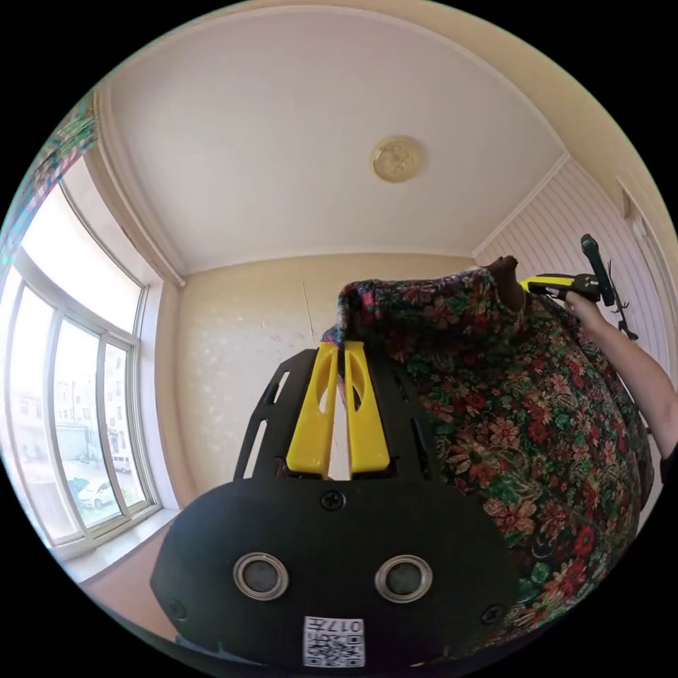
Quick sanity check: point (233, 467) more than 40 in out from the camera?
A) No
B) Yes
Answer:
B) Yes
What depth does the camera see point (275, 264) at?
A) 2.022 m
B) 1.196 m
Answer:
A) 2.022 m
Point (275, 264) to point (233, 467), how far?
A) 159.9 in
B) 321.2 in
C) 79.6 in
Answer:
C) 79.6 in
